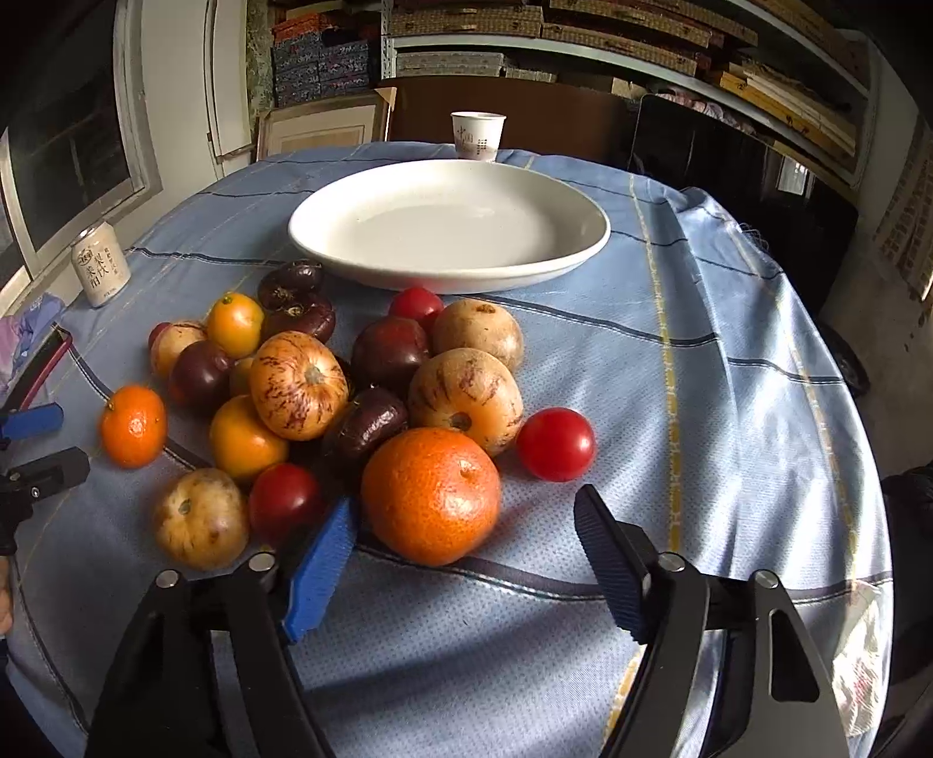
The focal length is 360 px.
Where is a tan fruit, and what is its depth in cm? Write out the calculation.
Location: (465, 390)
Edges: (414, 375), (521, 416)
Apparent size = √((521 − 414)² + (416 − 375)²) = 115 px
Physical size ≈ 4.3 cm
Depth = focal length × physical size / apparent size = 360 × 4.3 / 115 = 13.5 cm
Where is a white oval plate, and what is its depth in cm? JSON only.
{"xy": [448, 227], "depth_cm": 27.8}
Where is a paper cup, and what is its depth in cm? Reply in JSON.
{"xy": [477, 132], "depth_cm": 37.1}
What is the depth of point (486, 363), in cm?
13.3
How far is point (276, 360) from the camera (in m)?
0.110
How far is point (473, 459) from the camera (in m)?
0.113
